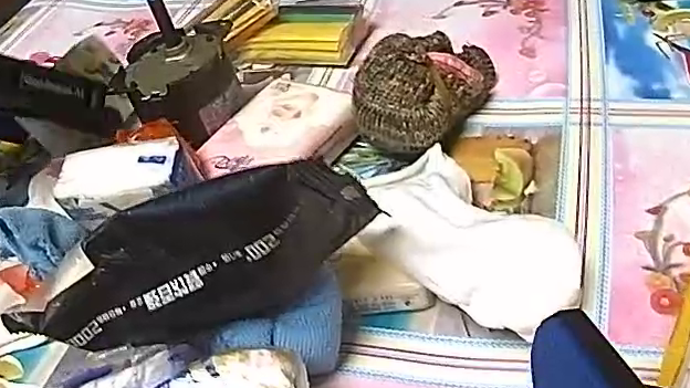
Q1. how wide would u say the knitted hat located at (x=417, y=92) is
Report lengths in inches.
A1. It measures about 2.3 inches.

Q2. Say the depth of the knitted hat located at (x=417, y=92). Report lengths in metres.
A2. It's about 0.299 metres away.

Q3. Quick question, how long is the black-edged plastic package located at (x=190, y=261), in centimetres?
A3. My estimate is 13.3 centimetres.

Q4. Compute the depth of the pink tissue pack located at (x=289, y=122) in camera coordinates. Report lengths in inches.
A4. 13.1 inches from the camera.

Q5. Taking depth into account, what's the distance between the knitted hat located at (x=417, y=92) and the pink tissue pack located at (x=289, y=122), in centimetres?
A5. Around 6.6 centimetres.

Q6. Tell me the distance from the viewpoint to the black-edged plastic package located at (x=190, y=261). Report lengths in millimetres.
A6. Its depth is about 204 millimetres.

